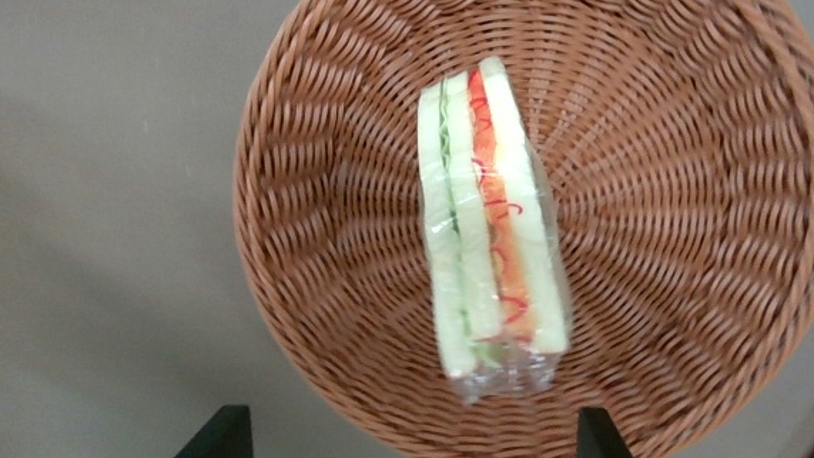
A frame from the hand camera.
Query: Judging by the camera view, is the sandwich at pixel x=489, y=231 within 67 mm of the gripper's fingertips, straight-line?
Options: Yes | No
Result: No
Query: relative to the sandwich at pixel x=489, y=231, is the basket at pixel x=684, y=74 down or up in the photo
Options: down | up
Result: up
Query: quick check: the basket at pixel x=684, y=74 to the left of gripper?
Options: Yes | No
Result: No
